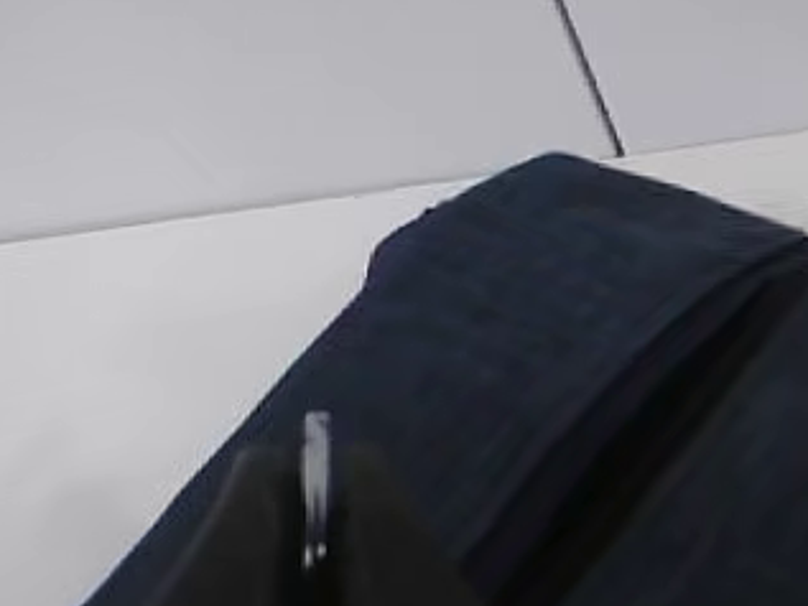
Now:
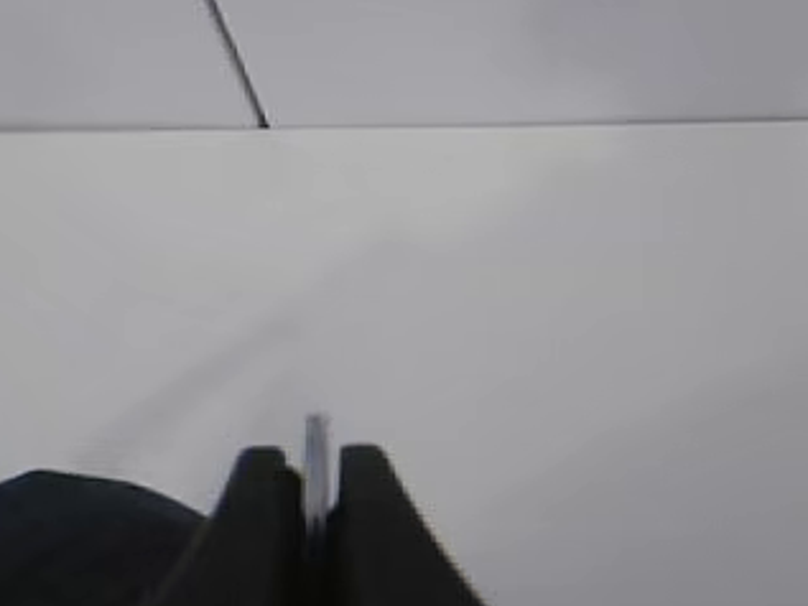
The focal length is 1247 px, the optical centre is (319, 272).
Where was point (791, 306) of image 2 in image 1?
out of view
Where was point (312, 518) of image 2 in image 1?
on the gripper
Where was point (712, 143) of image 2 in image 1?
out of view
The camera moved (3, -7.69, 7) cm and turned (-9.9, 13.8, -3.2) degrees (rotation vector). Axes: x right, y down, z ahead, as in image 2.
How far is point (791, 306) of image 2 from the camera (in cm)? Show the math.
In image 1: out of view, so can't triangulate
Estimated depth ≈ 35.0 cm
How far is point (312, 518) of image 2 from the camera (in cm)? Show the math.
In image 1: it moves with the camera, so can't triangulate
Estimated depth ≈ 10.6 cm
